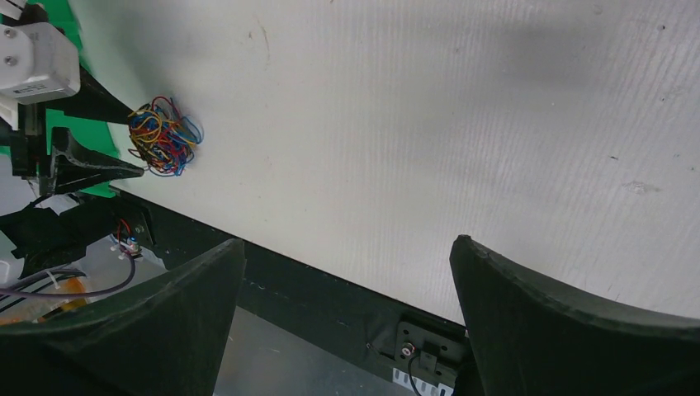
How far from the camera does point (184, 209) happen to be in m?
0.480

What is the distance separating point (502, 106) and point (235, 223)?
0.327 metres

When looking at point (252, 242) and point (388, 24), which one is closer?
point (388, 24)

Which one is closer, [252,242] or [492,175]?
[492,175]

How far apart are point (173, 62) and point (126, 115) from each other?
0.075 m

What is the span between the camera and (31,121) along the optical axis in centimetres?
27.0

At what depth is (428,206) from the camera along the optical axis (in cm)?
29.2

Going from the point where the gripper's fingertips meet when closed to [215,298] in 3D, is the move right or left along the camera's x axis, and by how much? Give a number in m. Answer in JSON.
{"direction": "left", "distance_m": 0.042}

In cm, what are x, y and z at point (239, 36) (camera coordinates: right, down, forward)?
(-9.3, -14.1, 31.2)

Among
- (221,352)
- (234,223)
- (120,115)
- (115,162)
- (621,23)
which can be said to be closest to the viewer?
(221,352)

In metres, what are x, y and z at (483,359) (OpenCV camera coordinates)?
(0.044, 0.052, 0.113)

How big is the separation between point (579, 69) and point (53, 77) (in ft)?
1.067

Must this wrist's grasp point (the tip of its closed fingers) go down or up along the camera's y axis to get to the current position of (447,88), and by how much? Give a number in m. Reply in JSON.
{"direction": "up", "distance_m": 0.093}

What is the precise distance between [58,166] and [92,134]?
21.1 cm

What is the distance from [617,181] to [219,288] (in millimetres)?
237

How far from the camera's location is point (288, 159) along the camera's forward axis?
0.346 metres

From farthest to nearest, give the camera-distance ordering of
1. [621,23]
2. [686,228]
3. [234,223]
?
1. [234,223]
2. [686,228]
3. [621,23]

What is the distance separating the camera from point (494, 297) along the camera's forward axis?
0.104m

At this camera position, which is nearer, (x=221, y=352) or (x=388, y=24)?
(x=221, y=352)

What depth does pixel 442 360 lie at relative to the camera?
0.352 m

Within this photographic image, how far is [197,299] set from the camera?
0.336 ft

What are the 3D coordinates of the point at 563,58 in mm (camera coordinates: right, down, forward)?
(127, -81, 205)

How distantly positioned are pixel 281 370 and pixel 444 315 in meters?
0.328

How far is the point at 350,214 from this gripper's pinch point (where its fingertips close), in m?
0.188

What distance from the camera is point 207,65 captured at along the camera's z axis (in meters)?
0.346

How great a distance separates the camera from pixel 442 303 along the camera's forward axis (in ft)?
1.078

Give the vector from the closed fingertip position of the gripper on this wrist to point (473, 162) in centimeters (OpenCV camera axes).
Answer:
(9.4, -4.3, 10.8)
